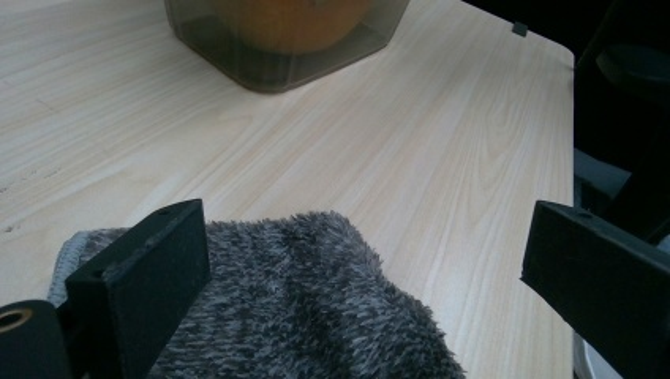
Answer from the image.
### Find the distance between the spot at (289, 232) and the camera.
6.6 inches

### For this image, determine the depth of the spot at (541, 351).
6.9 inches

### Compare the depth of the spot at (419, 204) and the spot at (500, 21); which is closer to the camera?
the spot at (419, 204)

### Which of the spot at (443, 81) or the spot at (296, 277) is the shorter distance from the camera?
the spot at (296, 277)

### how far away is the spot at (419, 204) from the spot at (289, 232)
3.8 inches

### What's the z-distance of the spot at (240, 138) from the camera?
8.9 inches

